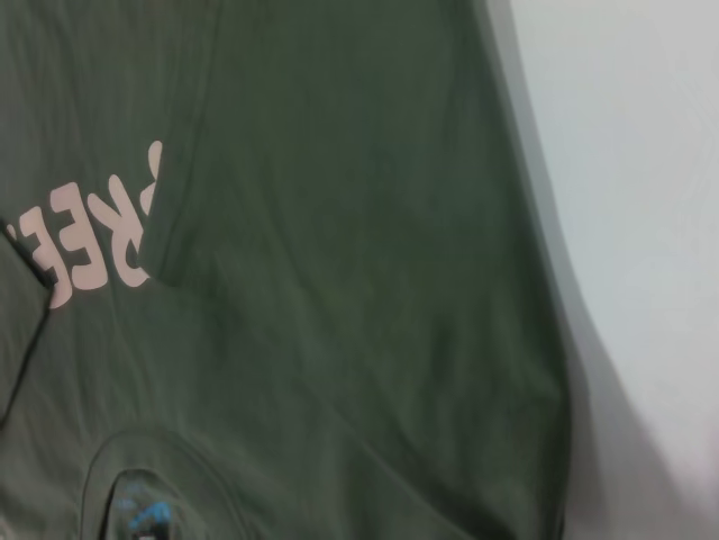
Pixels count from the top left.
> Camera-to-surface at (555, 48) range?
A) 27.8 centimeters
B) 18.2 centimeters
B
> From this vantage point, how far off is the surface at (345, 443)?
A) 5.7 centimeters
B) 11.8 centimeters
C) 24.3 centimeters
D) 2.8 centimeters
C
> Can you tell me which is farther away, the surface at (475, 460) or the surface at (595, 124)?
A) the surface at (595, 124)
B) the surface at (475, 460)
B
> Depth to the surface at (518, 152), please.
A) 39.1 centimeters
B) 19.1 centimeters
B
